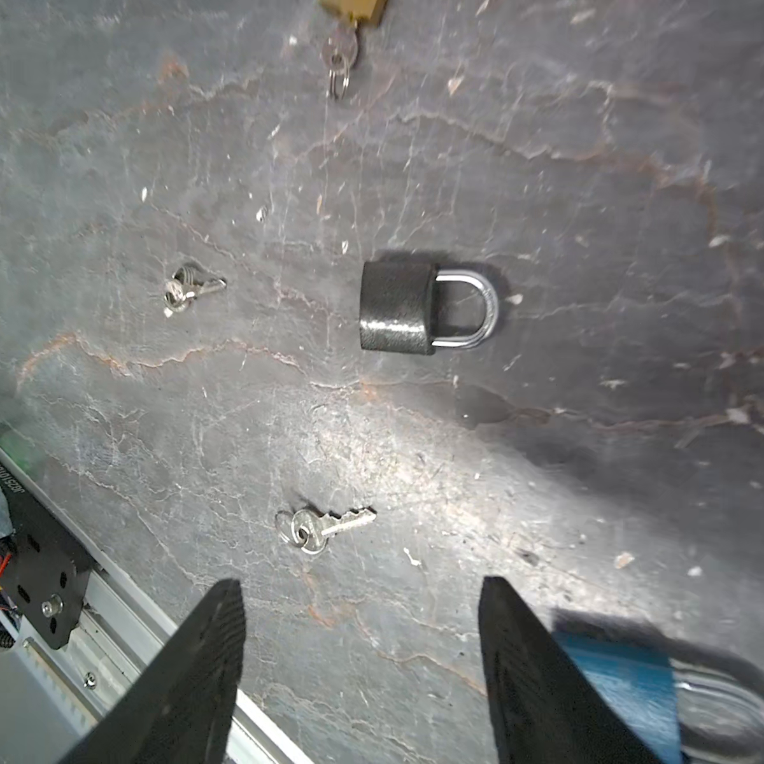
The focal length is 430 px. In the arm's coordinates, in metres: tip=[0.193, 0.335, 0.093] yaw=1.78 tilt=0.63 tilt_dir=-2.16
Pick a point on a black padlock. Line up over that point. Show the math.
Black padlock: pixel (396, 284)
Spot straight below the gripper: (452, 498)
Offset right in the picture ≈ -0.017 m
Offset up in the picture ≈ 0.076 m
Picture right, in the arm's axes = (cos(yaw), sin(yaw)) = (cos(1.78), sin(1.78)) = (-0.208, 0.978)
Picture up, in the arm's axes = (-sin(yaw), cos(yaw)) = (-0.978, -0.208)
Move = offset right * picture right + offset up * picture up = -0.017 * (-0.208, 0.978) + 0.076 * (-0.978, -0.208) = (-0.071, -0.032) m
New position = tip + move = (0.193, 0.335) + (-0.071, -0.032) = (0.122, 0.303) m
Length of the move = sqrt((-0.071)^2 + (-0.032)^2) = 0.078 m
Lined up to begin with (within 0.02 m)? 0.078 >= 0.02, so no
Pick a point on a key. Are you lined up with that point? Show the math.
Key: pixel (316, 529)
Spot straight below the gripper: (452, 498)
Offset right in the picture ≈ -0.061 m
Offset up in the picture ≈ -0.022 m
Picture right, in the arm's axes = (cos(yaw), sin(yaw)) = (cos(1.78), sin(1.78)) = (-0.208, 0.978)
Picture up, in the arm's axes = (-sin(yaw), cos(yaw)) = (-0.978, -0.208)
Move = offset right * picture right + offset up * picture up = -0.061 * (-0.208, 0.978) + (-0.022) * (-0.978, -0.208) = (0.034, -0.055) m
New position = tip + move = (0.193, 0.335) + (0.034, -0.055) = (0.227, 0.280) m
Length of the move = sqrt(0.034^2 + (-0.055)^2) = 0.065 m
Lined up (within 0.02 m)? 0.065 >= 0.02, so no
